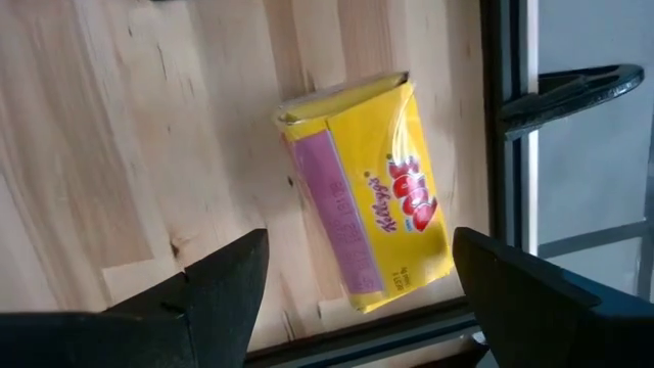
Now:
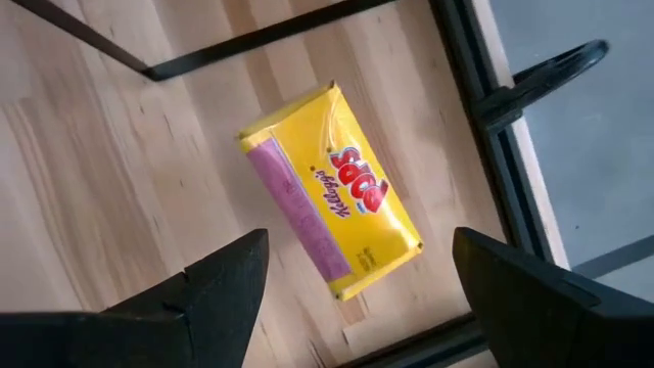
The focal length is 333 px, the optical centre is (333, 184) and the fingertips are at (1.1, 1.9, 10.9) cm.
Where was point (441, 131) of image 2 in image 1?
[457, 125]
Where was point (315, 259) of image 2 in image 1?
[345, 269]
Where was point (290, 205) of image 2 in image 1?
[332, 210]
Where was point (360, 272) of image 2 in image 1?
[392, 291]
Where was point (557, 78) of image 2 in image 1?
[589, 97]
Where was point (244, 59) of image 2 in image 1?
out of view
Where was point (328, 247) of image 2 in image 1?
[364, 261]
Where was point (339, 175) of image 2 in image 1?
[394, 186]
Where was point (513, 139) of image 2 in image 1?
[525, 147]
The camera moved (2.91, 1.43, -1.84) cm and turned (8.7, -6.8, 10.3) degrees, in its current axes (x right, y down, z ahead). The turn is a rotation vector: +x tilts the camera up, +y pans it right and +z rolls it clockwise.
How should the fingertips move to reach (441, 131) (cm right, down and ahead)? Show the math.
Same point in image 1: (457, 125)
Lens distortion: small
With the camera's turn undone = (457, 125) rotated by (-8.7, 6.8, -10.3) degrees = (492, 149)
Parallax in x = 492 - 441 = 51 px
Pixels from centre = 492 - 333 = 159 px
Depth = (focal length * move right - pixels from centre * move ahead) / parallax = (333 * 2.91 - 159 * (-1.84)) / 51 = (969.03 - (-292.56)) / 51 = 1261.59 / 51 = 24.7 cm
Right of the camera = (x - centre x) * depth / focal length = (441 - 333) * 24.7 / 333 = 8.0 cm
Down from the camera = (y - centre y) * depth / focal length = (131 - 184) * 24.7 / 333 = -3.9 cm
From the fingertips = (right, down, depth) - fingertips = (8.0, -3.9, 24.7) - (1.1, 1.9, 10.9) = (6.9, -5.8, 13.8) cm
Between the fingers? no
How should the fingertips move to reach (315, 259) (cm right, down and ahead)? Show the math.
Same point in image 1: (345, 269)
Lens distortion: small
With the camera's turn undone = (345, 269) rotated by (-8.7, 6.8, -10.3) degrees = (407, 319)
Parallax in x = 407 - 315 = 92 px
Pixels from centre = 407 - 333 = 74 px
Depth = (focal length * move right - pixels from centre * move ahead) / parallax = (333 * 2.91 - 74 * (-1.84)) / 92 = (969.03 - (-136.16)) / 92 = 1105.19 / 92 = 12.0 cm
Right of the camera = (x - centre x) * depth / focal length = (315 - 333) * 12.0 / 333 = -0.6 cm
Down from the camera = (y - centre y) * depth / focal length = (259 - 184) * 12.0 / 333 = 2.7 cm
From the fingertips = (right, down, depth) - fingertips = (-0.6, 2.7, 12.0) - (1.1, 1.9, 10.9) = (-1.7, 0.8, 1.1) cm
Between the fingers? maybe
